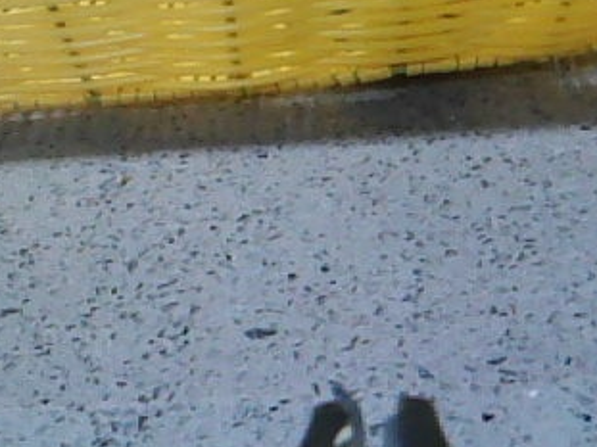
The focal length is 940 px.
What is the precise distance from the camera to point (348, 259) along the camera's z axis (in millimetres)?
210

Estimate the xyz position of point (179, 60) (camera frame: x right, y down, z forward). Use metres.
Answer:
(-0.030, -0.041, 0.240)

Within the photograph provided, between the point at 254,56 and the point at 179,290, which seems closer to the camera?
the point at 179,290

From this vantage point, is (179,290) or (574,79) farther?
(574,79)

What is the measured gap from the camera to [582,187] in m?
0.222

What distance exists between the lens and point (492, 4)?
224 millimetres

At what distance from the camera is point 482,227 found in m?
0.214

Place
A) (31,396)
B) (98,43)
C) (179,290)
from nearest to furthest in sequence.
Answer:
(31,396)
(179,290)
(98,43)

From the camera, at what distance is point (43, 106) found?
0.261m

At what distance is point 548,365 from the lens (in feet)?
0.586

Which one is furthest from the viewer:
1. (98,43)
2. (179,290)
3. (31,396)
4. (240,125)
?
(240,125)

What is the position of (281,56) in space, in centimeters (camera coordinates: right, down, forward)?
(-0.4, -4.3, 24.1)

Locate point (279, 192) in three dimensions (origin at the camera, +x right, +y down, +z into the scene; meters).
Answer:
(-0.005, -0.008, 0.232)

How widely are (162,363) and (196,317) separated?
0.046 ft

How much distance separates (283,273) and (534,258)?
5.6 cm

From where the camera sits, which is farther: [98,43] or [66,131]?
[66,131]

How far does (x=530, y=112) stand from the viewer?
9.85 inches

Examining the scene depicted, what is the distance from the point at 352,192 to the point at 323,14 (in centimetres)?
4.3

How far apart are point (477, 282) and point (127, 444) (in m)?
0.078

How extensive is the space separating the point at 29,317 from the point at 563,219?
120mm

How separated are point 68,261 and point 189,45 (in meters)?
0.061

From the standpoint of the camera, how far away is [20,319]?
0.670 feet

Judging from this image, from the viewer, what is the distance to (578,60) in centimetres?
26.9
